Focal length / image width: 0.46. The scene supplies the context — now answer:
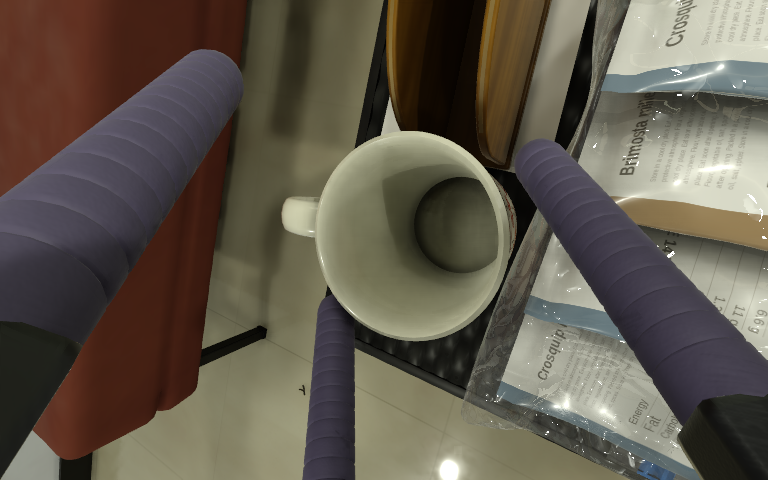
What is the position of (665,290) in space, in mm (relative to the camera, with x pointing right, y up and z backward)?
(55, -10, -72)

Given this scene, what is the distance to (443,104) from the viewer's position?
0.195 meters

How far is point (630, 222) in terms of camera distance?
0.289 ft

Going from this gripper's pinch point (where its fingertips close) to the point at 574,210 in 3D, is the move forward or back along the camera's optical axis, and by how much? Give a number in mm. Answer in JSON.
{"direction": "back", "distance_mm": 44}

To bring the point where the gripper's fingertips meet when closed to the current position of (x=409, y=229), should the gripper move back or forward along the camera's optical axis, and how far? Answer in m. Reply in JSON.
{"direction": "forward", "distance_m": 0.083}

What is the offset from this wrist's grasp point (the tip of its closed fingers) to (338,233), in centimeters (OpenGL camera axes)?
(-1.4, -1.5, -2.4)

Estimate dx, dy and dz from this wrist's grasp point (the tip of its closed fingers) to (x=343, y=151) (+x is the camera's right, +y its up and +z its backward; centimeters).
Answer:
(-8.1, 17.2, -65.0)

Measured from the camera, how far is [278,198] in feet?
2.891

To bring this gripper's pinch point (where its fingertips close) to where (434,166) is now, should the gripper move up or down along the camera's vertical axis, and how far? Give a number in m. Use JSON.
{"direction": "up", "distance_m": 0.019}

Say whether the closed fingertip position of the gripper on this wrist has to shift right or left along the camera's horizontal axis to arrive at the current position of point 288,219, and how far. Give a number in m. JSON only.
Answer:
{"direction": "left", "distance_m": 0.038}

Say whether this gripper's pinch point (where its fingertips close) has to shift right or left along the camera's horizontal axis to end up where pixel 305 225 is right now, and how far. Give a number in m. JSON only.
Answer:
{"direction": "left", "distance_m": 0.029}

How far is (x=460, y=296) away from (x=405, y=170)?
6.5 centimetres

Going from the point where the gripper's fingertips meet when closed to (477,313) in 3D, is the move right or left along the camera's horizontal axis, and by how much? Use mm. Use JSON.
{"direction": "right", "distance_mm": 39}

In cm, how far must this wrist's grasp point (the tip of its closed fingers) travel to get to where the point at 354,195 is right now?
2.7

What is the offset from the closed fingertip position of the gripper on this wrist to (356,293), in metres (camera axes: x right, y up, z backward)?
(-0.006, -0.041, -0.020)

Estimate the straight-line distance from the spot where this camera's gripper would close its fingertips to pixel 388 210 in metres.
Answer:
0.059

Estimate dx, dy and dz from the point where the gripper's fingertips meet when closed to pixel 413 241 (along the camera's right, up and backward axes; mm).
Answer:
(24, -19, -84)

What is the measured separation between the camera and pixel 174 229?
1.913ft

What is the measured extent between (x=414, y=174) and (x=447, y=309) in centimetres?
7.2

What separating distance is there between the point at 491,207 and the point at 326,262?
4.02 inches
